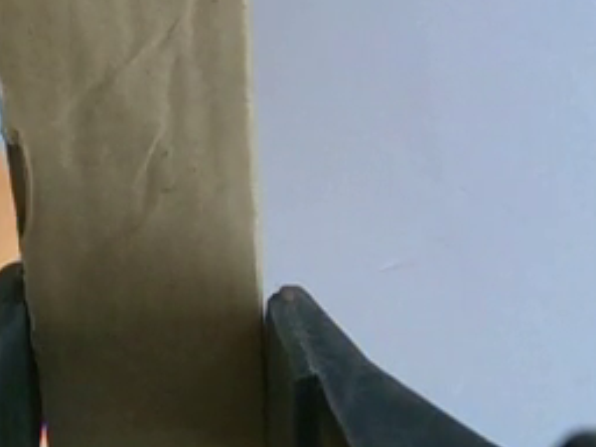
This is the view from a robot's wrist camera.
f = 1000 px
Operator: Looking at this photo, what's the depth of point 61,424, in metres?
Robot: around 0.134 metres
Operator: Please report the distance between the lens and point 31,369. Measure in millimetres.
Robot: around 130 millimetres
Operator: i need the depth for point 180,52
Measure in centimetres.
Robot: around 11.9 centimetres
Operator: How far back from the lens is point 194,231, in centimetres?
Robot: around 12.7 centimetres
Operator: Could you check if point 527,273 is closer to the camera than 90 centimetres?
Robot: yes
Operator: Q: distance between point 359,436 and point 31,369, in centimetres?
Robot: around 5.9 centimetres
